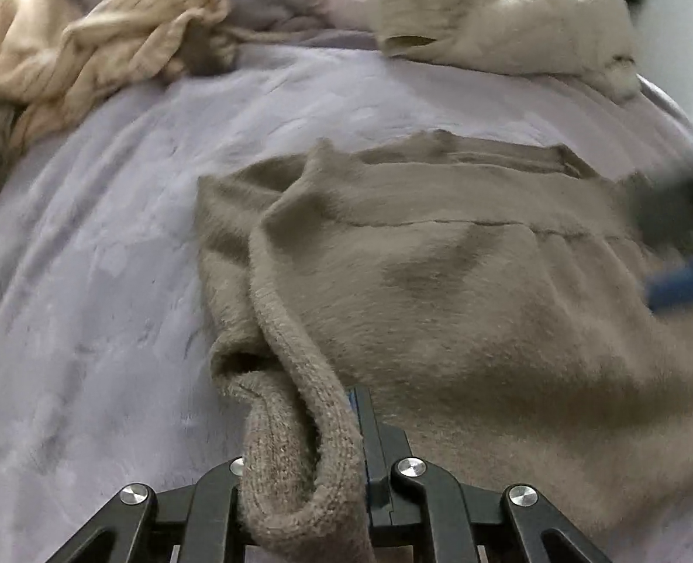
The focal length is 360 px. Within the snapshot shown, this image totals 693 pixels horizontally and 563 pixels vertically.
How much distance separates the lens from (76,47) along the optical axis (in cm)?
26.6

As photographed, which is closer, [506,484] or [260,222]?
[506,484]

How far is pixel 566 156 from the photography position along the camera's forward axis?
278mm

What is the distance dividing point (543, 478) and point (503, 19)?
1.460 feet

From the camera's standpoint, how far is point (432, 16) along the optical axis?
13.14 inches

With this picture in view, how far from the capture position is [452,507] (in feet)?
0.201

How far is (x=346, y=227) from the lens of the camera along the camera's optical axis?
0.215 m

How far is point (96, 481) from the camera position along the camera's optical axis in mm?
129

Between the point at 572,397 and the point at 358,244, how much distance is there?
0.480 feet

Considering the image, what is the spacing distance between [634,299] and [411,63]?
1.095 ft

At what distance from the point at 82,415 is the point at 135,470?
4.7cm

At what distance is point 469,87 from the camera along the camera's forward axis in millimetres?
338

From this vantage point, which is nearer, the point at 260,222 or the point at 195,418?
the point at 195,418

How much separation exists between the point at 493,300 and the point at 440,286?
29 mm

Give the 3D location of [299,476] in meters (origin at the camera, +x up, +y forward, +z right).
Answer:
(-0.045, 0.075, -0.011)

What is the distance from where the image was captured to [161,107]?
297mm

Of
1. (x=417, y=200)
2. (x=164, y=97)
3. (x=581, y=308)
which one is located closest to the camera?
(x=581, y=308)

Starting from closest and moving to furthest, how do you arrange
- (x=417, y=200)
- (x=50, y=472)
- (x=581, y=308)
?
1. (x=50, y=472)
2. (x=581, y=308)
3. (x=417, y=200)

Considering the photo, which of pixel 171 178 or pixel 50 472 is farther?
pixel 171 178

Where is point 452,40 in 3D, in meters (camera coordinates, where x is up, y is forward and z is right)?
(0.286, 0.344, 0.127)

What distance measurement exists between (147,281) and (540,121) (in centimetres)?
38.8

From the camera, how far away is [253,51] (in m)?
0.366

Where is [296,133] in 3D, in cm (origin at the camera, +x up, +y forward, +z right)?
(12.3, 28.1, -4.0)
